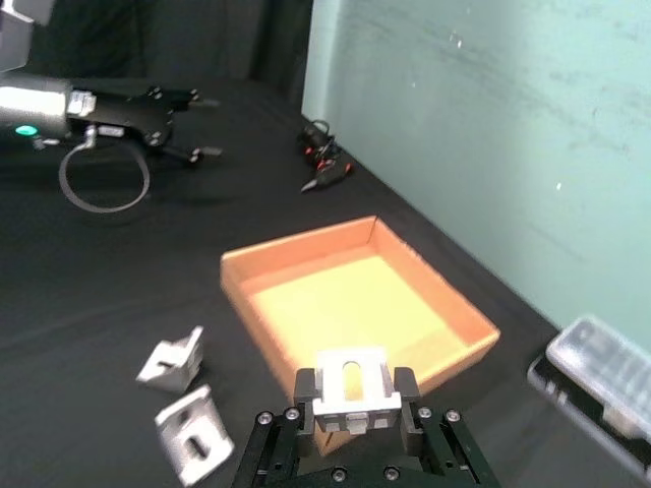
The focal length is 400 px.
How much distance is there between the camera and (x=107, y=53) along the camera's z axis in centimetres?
81.2

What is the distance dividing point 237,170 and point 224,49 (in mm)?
446

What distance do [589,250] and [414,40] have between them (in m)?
0.570

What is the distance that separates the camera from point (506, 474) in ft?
1.064

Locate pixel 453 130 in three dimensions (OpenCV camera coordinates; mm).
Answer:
(274, -244, 852)

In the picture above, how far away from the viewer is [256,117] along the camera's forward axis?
760mm

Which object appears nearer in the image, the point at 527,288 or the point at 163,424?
the point at 163,424

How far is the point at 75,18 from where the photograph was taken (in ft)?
2.465

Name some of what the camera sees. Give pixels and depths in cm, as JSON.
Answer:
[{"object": "box", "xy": [306, 249], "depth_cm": 45.9}]

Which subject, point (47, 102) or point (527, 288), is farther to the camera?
point (527, 288)

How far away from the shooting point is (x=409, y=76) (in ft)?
3.017

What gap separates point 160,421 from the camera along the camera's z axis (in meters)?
0.260

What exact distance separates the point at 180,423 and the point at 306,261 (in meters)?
0.231

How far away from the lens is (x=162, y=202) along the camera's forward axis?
50.2cm

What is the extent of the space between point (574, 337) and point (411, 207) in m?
0.290

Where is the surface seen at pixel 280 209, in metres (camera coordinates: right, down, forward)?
(-0.060, -0.047, 0.544)

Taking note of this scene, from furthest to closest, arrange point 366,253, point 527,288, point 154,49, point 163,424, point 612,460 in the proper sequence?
point 154,49
point 527,288
point 366,253
point 612,460
point 163,424

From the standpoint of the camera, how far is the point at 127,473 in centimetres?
27.0
